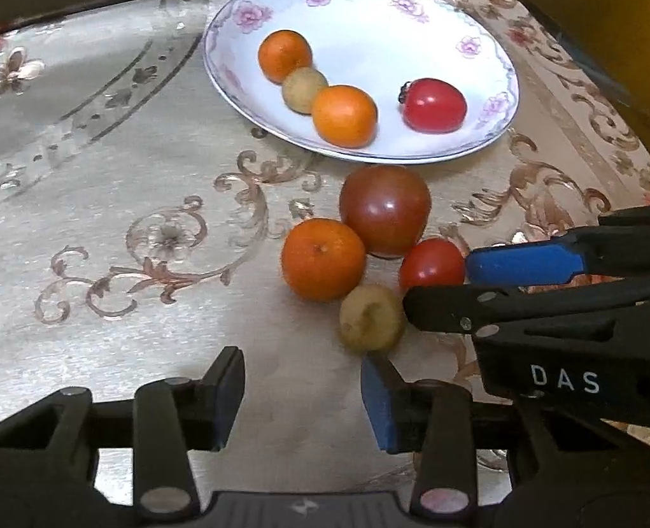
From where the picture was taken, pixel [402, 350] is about 20.2 cm away.
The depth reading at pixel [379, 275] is 21.9 cm.
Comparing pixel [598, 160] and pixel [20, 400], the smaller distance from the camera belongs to pixel [20, 400].
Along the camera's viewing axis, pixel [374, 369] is 13.7 cm out.
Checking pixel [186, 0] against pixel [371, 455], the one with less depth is pixel [371, 455].
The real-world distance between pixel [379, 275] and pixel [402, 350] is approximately 3.7 cm.
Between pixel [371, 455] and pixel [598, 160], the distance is 24.2 cm.
